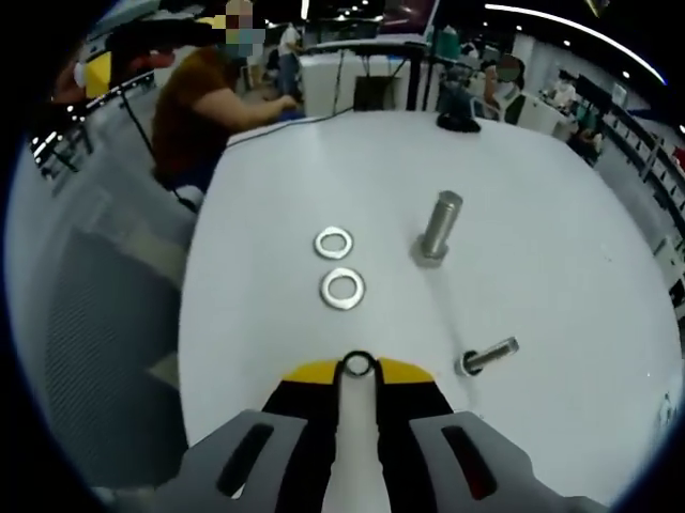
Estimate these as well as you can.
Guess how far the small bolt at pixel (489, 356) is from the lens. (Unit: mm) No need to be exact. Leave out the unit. 108
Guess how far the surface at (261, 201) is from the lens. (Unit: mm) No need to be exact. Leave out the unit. 245
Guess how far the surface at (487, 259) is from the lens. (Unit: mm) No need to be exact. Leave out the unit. 194
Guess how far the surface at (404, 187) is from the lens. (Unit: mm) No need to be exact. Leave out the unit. 254
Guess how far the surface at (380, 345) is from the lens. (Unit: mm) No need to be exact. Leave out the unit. 153
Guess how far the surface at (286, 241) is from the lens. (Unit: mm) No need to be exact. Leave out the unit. 209
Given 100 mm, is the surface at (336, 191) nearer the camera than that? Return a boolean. false
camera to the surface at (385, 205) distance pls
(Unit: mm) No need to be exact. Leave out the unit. 235
